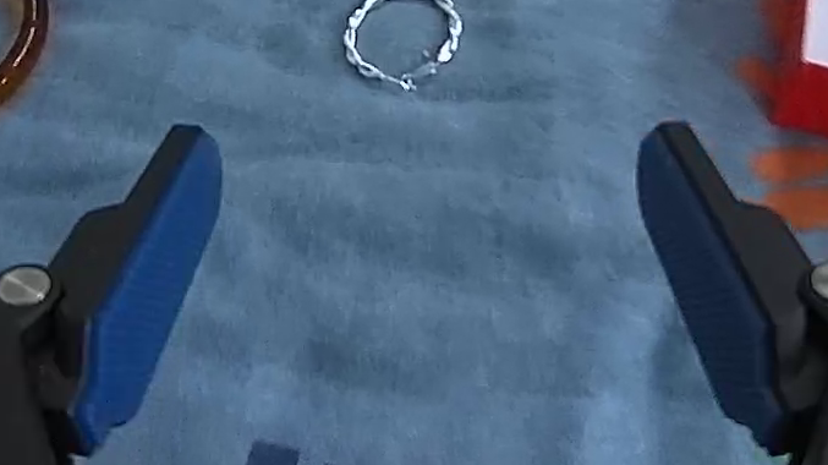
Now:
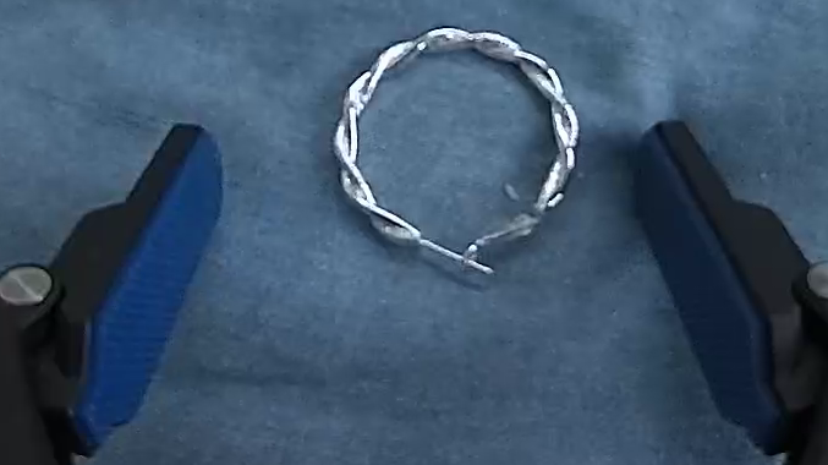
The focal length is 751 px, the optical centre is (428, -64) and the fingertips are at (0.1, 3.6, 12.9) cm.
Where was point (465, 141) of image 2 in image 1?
[406, 34]
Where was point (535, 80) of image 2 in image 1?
[440, 5]
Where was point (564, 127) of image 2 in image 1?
[454, 25]
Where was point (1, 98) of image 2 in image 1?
[153, 32]
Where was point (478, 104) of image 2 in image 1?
[412, 20]
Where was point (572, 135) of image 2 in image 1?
[458, 28]
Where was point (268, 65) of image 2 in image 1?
[309, 6]
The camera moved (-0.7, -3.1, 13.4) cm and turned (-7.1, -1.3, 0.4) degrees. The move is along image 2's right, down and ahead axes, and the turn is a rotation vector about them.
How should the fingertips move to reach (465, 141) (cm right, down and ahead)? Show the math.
Match in image 1: (406, 34)
Lens distortion: small
Corrected for the turn = (406, 34) rotated by (7.1, 1.3, -0.4) degrees = (424, -60)
Disparity in y = -60 - 141 = -201 px
Pixels from centre = -60 - (-64) = 4 px
Depth = (focal length * move down - pixels from centre * move ahead) / disparity = (751 * (-3.1) - 4 * 13.4) / (-201) = (-2328.1 - 53.6) / (-201) = -2381.7 / (-201) = 11.8 cm
Right of the camera = (x - centre x) * depth / focal length = (465 - 428) * 11.8 / 751 = 0.6 cm
Down from the camera = (y - centre y) * depth / focal length = (141 - (-64)) * 11.8 / 751 = 3.2 cm
Offset = (right, down, depth) - fingertips = (0.6, 3.2, 11.8) - (0.1, 3.6, 12.9) = (0.5, -0.4, -1.1) cm
Between the fingers? yes
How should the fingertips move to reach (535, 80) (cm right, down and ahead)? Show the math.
Match in image 1: (440, 5)
Lens distortion: small
Corrected for the turn = (440, 5) rotated by (7.1, 1.3, -0.4) degrees = (457, -88)
Disparity in y = -88 - 80 = -168 px
Pixels from centre = -88 - (-64) = -24 px
Depth = (focal length * move down - pixels from centre * move ahead) / disparity = (751 * (-3.1) - (-24) * 13.4) / (-168) = (-2328.1 - (-321.6)) / (-168) = -2006.5 / (-168) = 11.9 cm
Right of the camera = (x - centre x) * depth / focal length = (535 - 428) * 11.9 / 751 = 1.7 cm
Down from the camera = (y - centre y) * depth / focal length = (80 - (-64)) * 11.9 / 751 = 2.3 cm
Offset = (right, down, depth) - fingertips = (1.7, 2.3, 11.9) - (0.1, 3.6, 12.9) = (1.6, -1.3, -1.0) cm
Between the fingers? maybe
